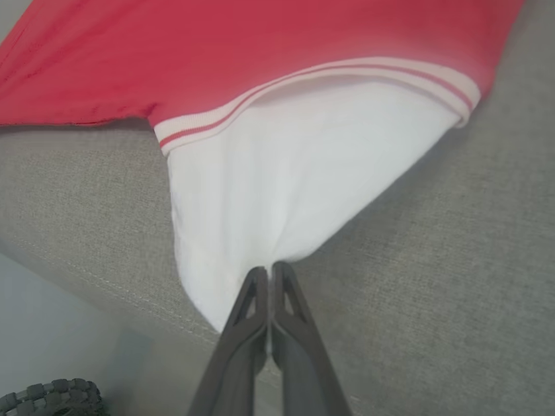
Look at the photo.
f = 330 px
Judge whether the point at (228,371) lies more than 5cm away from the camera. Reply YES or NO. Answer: YES
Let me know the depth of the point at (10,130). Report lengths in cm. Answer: 26.2cm
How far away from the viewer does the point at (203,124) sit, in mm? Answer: 164mm
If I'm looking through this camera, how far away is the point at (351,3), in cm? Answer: 16.4cm
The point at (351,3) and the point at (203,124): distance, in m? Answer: 0.095m
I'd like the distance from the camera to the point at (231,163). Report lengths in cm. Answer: 14.6cm
